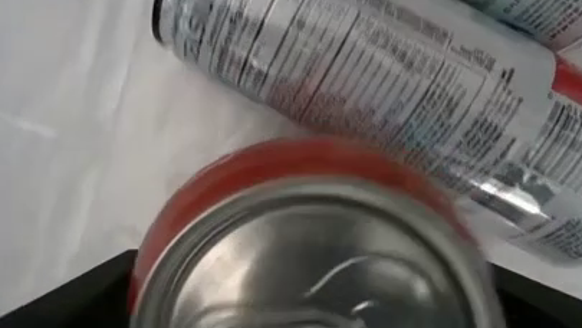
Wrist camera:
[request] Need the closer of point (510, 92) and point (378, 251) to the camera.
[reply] point (378, 251)
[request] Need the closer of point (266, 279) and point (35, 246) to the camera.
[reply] point (266, 279)
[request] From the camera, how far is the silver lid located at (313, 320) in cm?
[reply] 7.1 cm
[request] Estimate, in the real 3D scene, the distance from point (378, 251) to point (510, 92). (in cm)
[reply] 7.3 cm
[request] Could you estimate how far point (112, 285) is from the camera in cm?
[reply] 8.3 cm
